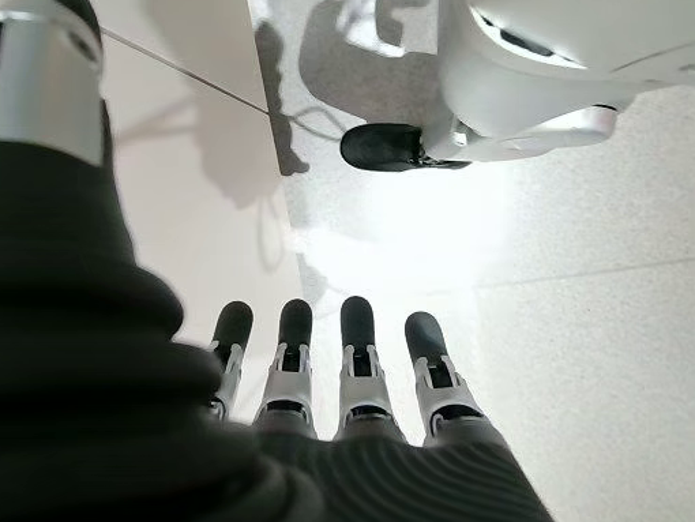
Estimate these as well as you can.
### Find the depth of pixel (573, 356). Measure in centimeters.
67.0 cm

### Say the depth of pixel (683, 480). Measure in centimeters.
71.7 cm

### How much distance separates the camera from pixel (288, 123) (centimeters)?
57.5 cm

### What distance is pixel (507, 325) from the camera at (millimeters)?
655 mm

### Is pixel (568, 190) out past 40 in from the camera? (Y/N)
N

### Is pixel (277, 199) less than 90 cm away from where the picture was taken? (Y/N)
Y

